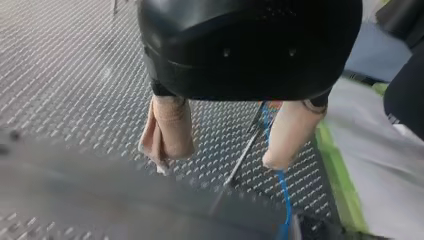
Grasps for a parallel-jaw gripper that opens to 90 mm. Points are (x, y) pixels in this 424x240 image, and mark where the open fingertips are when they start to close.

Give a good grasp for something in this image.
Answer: [[243, 119], [271, 135]]

